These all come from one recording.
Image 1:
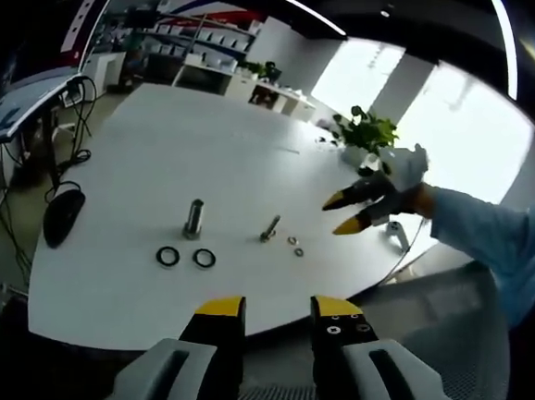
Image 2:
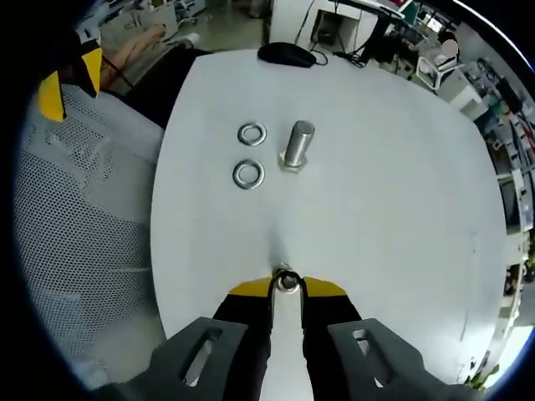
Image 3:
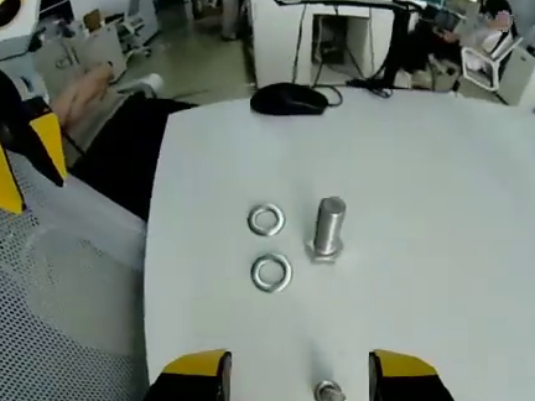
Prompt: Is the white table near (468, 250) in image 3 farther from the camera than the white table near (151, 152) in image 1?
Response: No

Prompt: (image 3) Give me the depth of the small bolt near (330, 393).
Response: 5.8 inches

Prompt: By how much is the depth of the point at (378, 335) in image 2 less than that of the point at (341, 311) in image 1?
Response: 1.3 inches

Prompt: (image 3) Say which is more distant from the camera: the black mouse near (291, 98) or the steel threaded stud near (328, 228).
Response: The black mouse

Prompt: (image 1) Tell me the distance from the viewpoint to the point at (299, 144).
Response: 35.0 inches

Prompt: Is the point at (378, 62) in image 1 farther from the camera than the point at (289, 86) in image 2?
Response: Yes

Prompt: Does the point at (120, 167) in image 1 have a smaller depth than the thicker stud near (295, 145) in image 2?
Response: No

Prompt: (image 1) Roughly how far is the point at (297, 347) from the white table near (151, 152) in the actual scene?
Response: 19.8 inches

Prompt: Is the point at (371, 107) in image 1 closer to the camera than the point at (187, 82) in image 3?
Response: No

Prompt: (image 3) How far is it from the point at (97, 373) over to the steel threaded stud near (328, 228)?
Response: 9.7 inches

